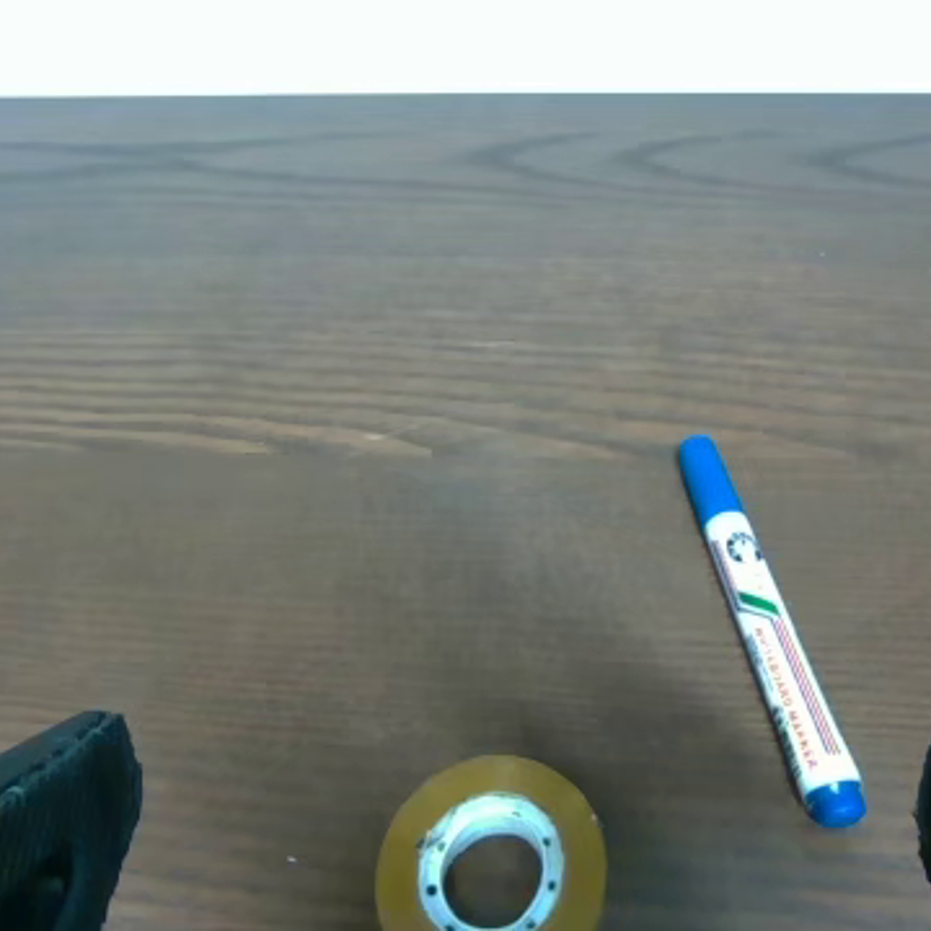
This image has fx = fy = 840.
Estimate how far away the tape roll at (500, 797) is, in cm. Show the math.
Physical size ≈ 5.4 cm
Edge pixels: (384, 843), (603, 843)
Size in pixels = 603 − 384 = 219 px
Distance = focal length × physical size / size in pixels = 840 × 5.4 / 219 = 20.7 cm
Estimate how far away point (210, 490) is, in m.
0.316
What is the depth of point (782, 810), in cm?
22.8
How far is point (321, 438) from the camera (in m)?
0.334
